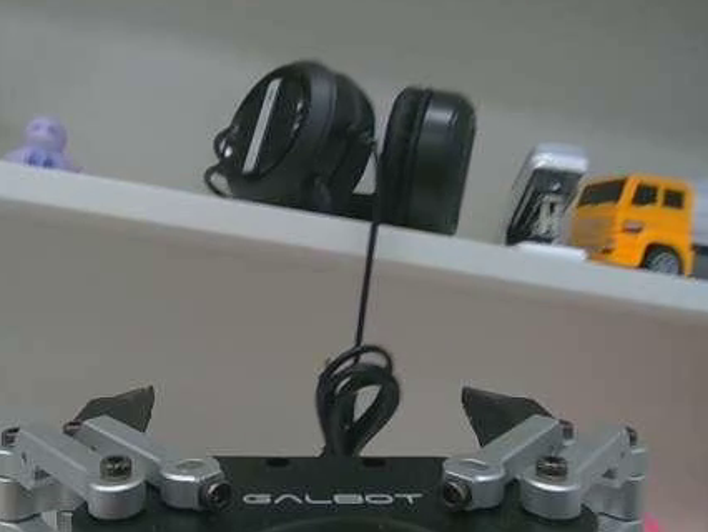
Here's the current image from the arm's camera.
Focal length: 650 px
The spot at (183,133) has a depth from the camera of 55.8 cm.
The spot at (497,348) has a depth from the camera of 63.1 cm.
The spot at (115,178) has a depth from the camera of 54.1 cm.
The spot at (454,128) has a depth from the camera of 38.8 cm.
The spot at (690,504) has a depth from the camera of 68.7 cm.
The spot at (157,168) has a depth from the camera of 55.1 cm.
